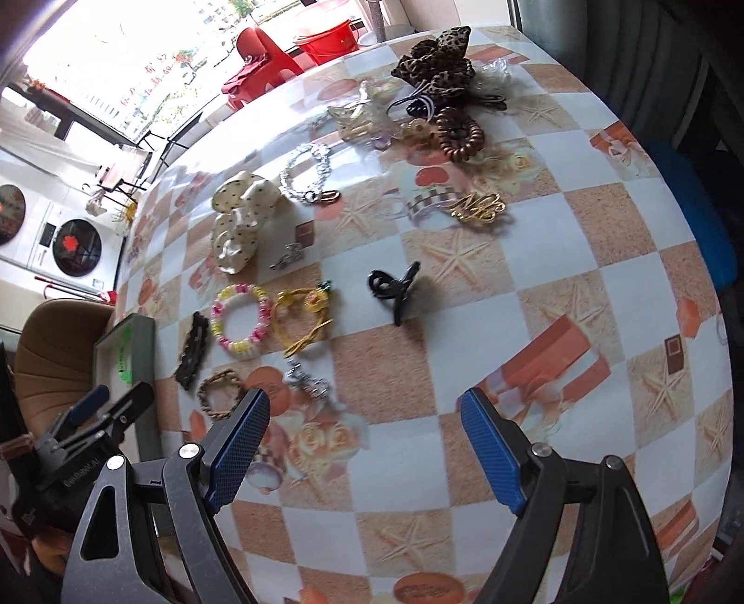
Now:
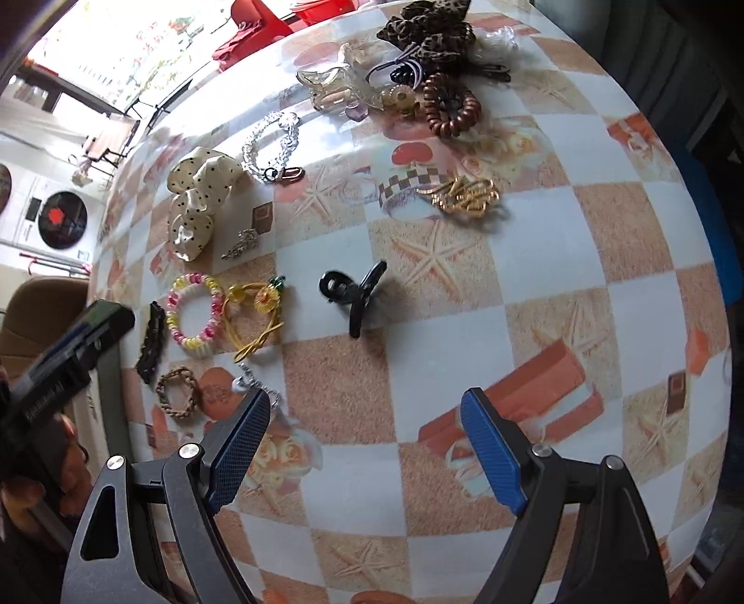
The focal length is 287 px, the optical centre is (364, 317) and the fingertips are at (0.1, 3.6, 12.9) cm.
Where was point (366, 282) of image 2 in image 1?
[405, 279]
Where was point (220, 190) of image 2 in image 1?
[266, 209]
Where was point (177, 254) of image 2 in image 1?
[220, 268]
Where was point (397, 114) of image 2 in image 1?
[415, 143]
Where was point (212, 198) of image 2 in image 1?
[260, 215]
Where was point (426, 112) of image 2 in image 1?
[440, 141]
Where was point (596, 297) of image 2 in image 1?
[591, 279]
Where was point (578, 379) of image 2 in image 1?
[584, 347]
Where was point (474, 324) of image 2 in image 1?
[494, 308]
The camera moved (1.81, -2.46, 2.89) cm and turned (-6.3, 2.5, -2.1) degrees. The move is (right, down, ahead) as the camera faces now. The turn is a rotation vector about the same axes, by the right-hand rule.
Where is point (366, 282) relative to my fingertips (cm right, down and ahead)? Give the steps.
In image 1: (405, 279)
Lens distortion: small
With the camera's turn undone = (405, 279) rotated by (6.3, -2.5, 2.1) degrees = (395, 248)
Shift in y = 248 - 282 = -34 px
Pixels from centre = 248 - 317 = -69 px
Depth = (focal length * move down - pixels from centre * move ahead) / shift = (287 * (-2.46) - (-69) * 2.89) / (-34) = (-706.02 - (-199.41)) / (-34) = -506.61 / (-34) = 14.9 cm
Right of the camera = (x - centre x) * depth / focal length = (366 - 364) * 14.9 / 287 = 0.1 cm
Down from the camera = (y - centre y) * depth / focal length = (282 - 317) * 14.9 / 287 = -1.8 cm
Offset = (right, down, depth) - fingertips = (0.1, -1.8, 14.9) - (0.1, 3.6, 12.9) = (0.0, -5.4, 2.0) cm
Is that point where the fingertips would close? no
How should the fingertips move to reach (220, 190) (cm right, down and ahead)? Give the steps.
In image 1: (266, 209)
Lens distortion: too large to triangulate
Estimated depth: about 17.8 cm
Right of the camera: about -10.7 cm
Down from the camera: about -9.4 cm
Offset = (right, down, depth) - fingertips = (-10.7, -9.4, 17.8) - (0.1, 3.6, 12.9) = (-10.8, -13.0, 4.9) cm
Is that point where the fingertips would close? no
